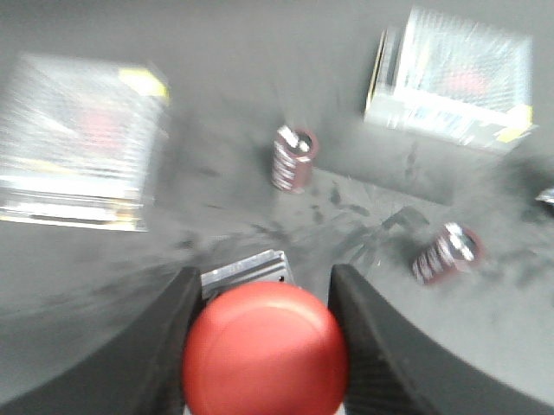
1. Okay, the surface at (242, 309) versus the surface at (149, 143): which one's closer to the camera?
the surface at (242, 309)
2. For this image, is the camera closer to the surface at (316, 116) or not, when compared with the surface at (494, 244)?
nope
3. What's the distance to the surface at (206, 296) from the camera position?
135 mm
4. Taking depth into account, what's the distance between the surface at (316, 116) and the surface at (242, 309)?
330 mm
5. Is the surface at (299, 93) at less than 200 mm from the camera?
nope
